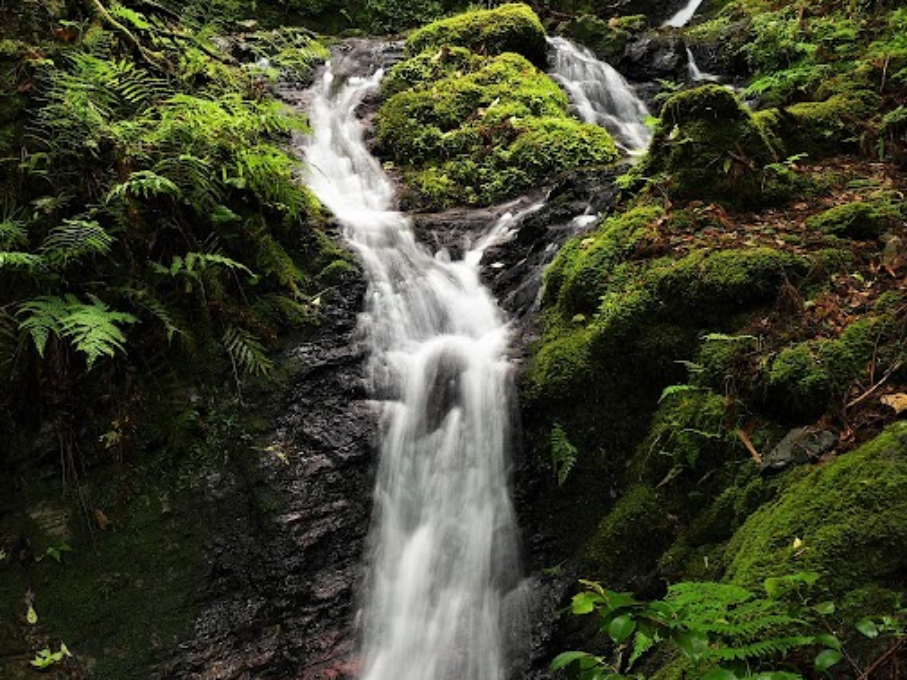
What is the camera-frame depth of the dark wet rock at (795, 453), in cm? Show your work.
Opposite edges: (764, 457), (838, 435)
Actual span across the view ≈ 40.0 cm
Apparent span = √((838 − 764)² + (457 − 435)²) = 77 px
Focal length ≈ 780 px
Distance = focal length × actual span ÷ apparent span = 780 × 40.0 ÷ 77 = 405.2 cm
